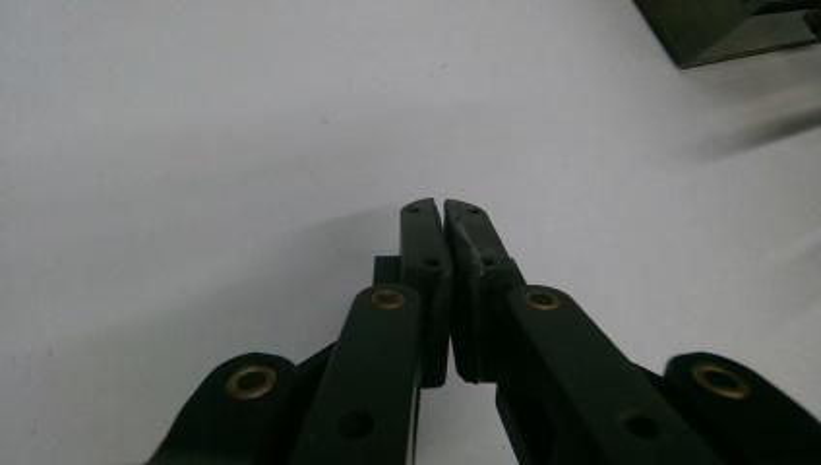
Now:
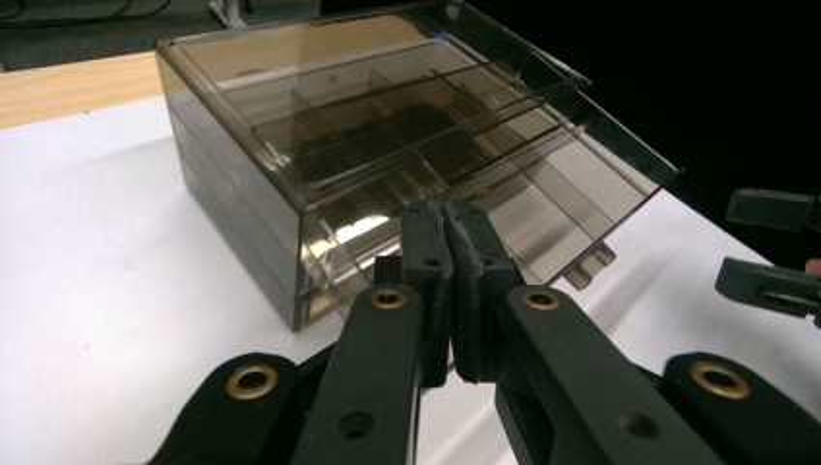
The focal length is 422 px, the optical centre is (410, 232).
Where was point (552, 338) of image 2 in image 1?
on the gripper
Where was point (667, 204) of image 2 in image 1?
out of view
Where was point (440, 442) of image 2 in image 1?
[814, 224]
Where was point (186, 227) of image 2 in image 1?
out of view
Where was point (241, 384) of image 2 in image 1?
on the gripper
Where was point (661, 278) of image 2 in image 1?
out of view
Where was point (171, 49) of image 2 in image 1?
out of view
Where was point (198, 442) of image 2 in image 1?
on the gripper
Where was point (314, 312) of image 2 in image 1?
[719, 47]
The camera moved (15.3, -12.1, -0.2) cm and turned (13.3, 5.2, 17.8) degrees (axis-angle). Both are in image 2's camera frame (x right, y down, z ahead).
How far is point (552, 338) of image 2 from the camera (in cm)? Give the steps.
Match in image 1: it moves with the camera, so can't triangulate
Estimated depth ≈ 6.5 cm
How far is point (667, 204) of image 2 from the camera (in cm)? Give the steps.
Match in image 1: out of view, so can't triangulate
Estimated depth ≈ 40.3 cm
